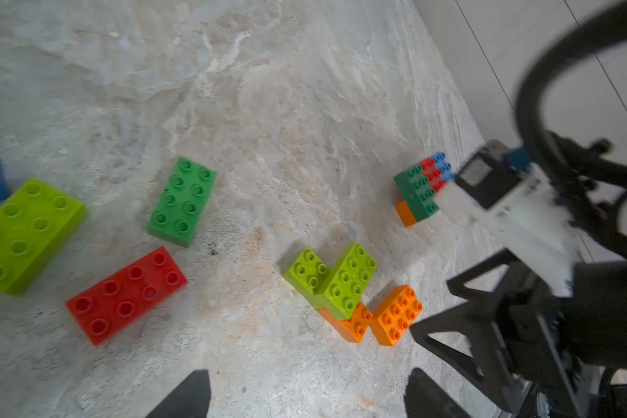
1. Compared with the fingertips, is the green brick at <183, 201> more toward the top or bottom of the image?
Top
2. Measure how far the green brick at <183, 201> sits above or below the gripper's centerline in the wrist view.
Up: 19 mm
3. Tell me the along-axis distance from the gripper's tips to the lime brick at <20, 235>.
Roughly 72 mm
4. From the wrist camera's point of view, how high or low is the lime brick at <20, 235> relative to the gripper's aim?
Up: 20 mm
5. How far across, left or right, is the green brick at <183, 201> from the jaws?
Left: 98 mm
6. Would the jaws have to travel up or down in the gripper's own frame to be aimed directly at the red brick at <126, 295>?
Down
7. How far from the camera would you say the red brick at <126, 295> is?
Roughly 167 mm
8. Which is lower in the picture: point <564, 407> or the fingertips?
Point <564, 407>
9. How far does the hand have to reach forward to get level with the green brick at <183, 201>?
Roughly 127 mm
